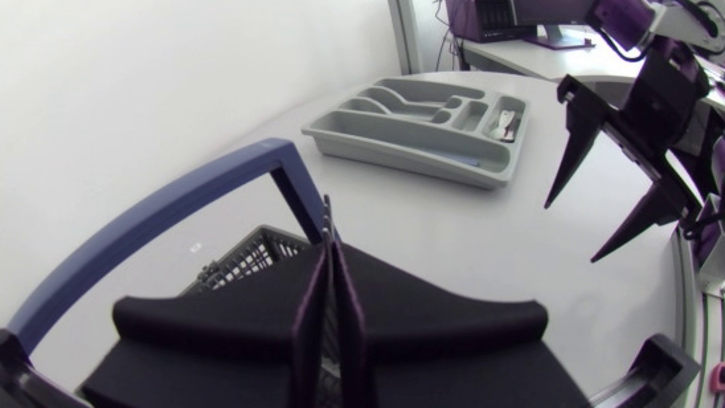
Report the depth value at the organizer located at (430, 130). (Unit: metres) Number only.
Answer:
0.458
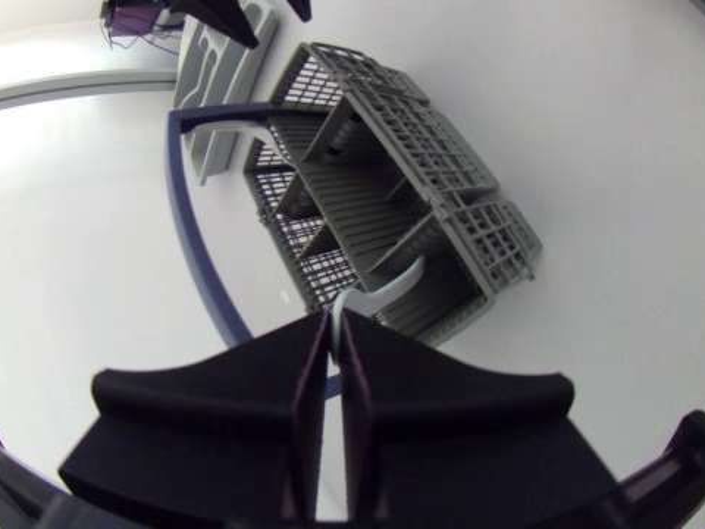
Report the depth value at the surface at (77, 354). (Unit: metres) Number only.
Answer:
0.507
